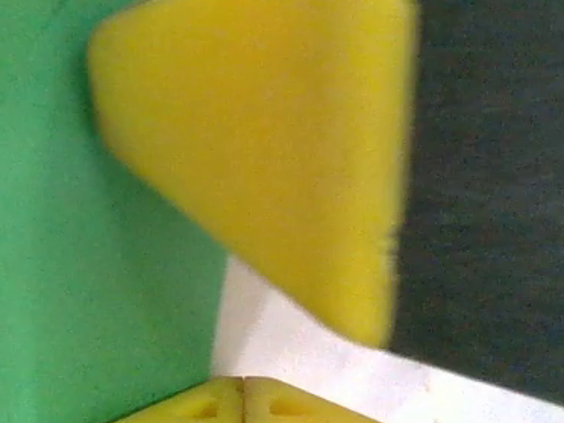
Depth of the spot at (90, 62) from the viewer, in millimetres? about 65 mm
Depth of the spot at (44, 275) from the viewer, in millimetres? about 70 mm
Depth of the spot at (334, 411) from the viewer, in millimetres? about 80 mm
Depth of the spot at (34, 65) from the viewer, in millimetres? about 64 mm
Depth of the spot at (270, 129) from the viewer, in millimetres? about 49 mm
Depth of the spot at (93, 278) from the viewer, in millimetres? about 74 mm
